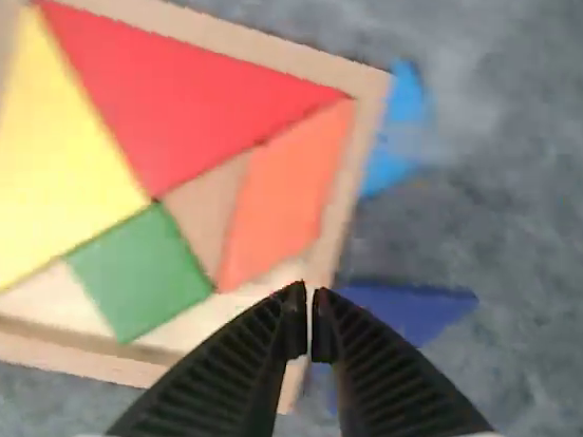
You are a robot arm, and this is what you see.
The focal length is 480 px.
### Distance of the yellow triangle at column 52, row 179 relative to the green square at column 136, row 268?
1.5 inches

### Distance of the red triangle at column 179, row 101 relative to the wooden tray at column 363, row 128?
2.3 inches

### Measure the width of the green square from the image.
1.4 inches

